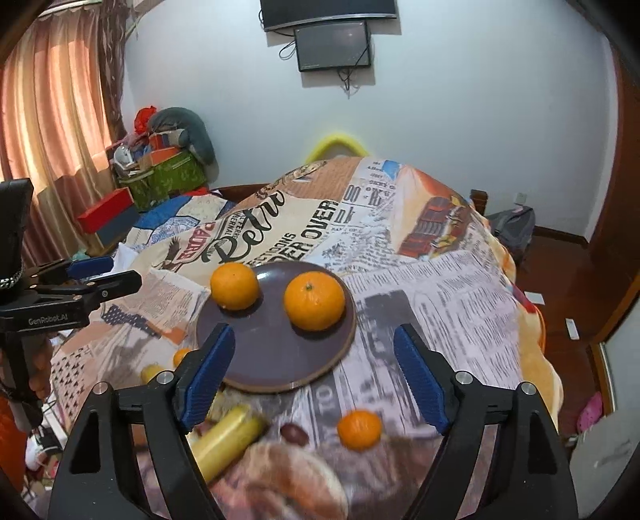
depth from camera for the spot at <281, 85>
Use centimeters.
117.3
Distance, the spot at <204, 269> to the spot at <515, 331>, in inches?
18.9
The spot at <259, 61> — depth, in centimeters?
108.2
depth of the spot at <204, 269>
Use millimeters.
384
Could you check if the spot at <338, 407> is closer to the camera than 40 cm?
yes
